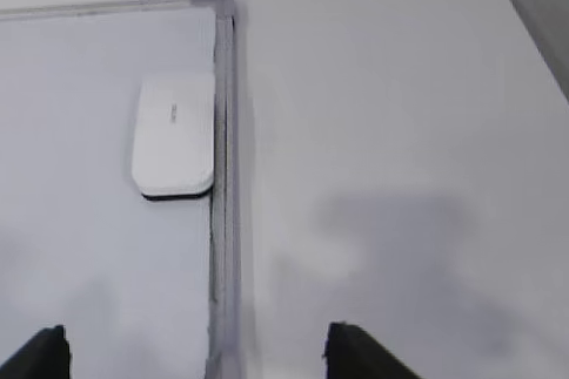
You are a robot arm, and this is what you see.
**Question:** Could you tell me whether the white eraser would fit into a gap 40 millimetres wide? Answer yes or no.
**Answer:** No

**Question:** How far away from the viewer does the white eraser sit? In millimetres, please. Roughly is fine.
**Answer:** 430

